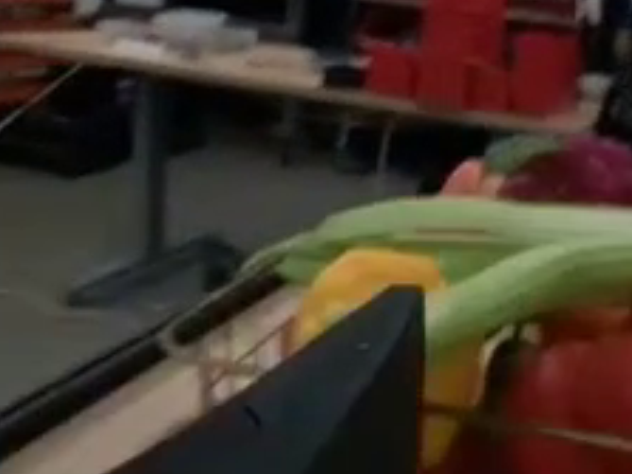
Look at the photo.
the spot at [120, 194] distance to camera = 4.2 m.
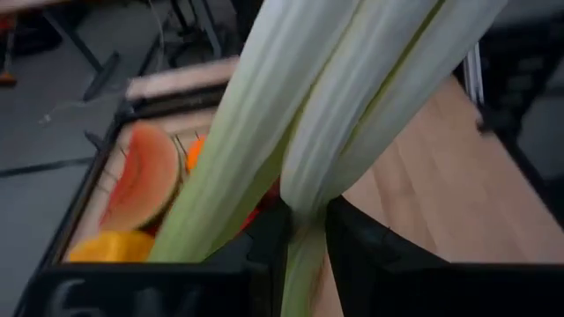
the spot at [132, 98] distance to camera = 0.7 m.
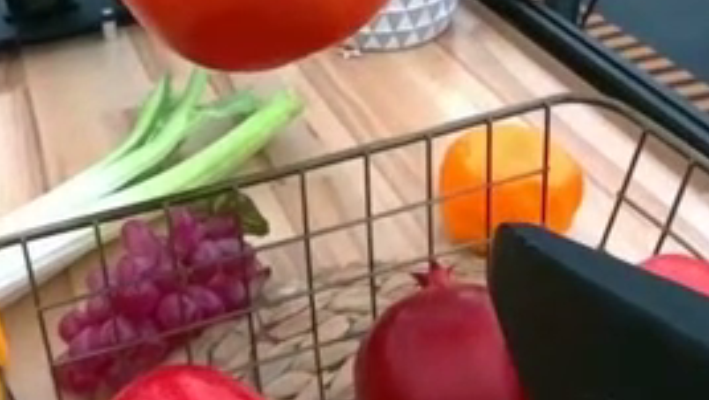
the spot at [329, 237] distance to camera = 0.5 m.
